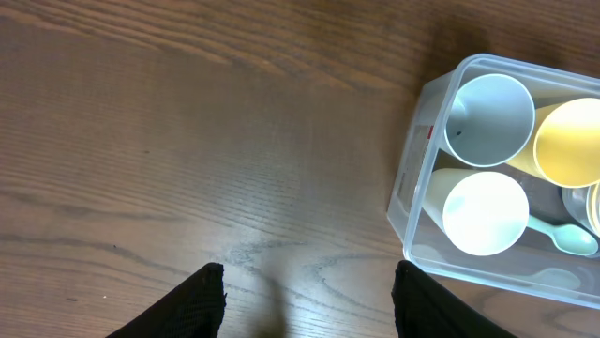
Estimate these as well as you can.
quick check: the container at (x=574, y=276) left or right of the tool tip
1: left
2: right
2
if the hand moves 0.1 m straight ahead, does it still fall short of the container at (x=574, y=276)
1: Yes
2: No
1
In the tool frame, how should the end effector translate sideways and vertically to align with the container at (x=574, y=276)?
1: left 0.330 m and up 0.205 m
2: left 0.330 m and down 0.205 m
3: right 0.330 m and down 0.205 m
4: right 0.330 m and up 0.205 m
3
